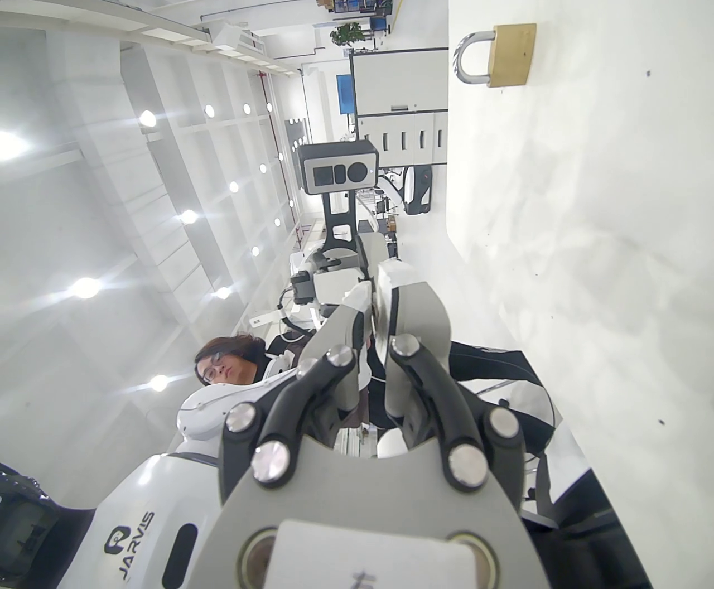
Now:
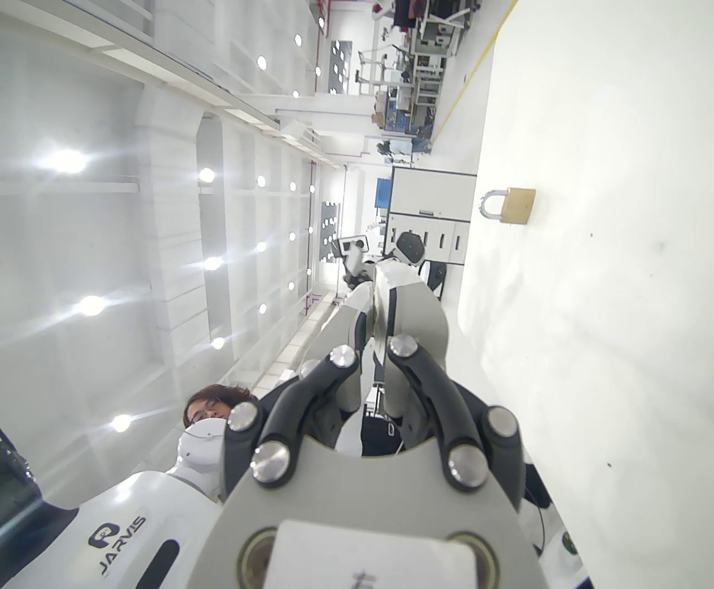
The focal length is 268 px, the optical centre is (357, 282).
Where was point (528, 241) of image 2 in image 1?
[531, 109]
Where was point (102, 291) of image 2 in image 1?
[90, 271]
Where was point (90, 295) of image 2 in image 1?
[80, 277]
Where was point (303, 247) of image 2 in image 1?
[278, 177]
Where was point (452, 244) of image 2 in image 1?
[433, 141]
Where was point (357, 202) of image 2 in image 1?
[323, 112]
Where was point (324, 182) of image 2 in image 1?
[281, 96]
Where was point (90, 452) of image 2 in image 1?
[139, 417]
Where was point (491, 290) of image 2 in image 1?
[484, 189]
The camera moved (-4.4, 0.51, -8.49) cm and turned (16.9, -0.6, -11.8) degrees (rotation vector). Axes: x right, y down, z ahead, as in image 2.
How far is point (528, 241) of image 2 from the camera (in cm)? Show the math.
Match in image 1: (531, 109)
Lens distortion: too large to triangulate
Depth ≈ 32.3 cm
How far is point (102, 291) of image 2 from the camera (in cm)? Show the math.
Match in image 1: (90, 271)
Lens distortion: too large to triangulate
Depth ≈ 288.1 cm
